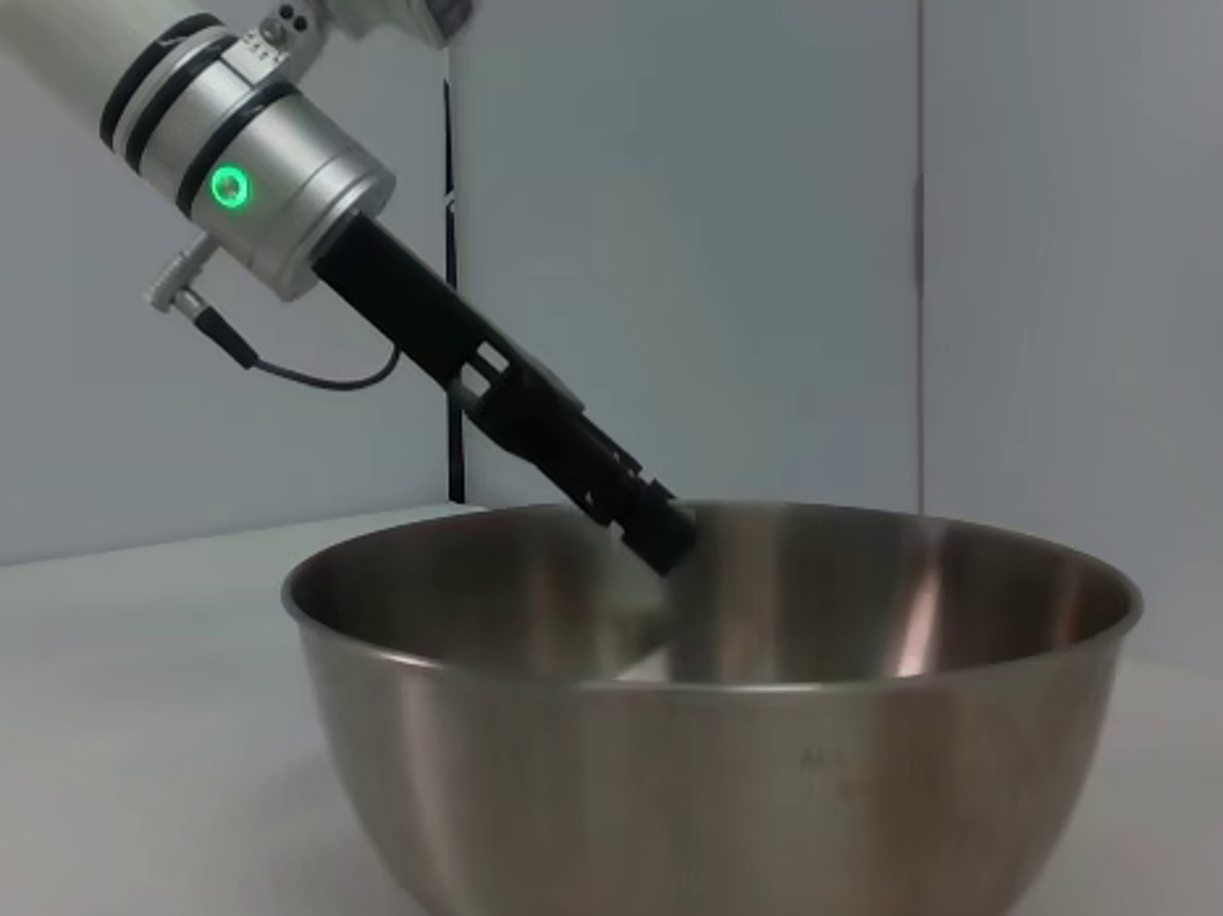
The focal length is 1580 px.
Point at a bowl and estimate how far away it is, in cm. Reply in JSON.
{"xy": [733, 765], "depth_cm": 32.6}
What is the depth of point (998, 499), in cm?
70.8
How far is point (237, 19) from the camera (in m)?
0.955
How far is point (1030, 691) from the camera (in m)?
0.335
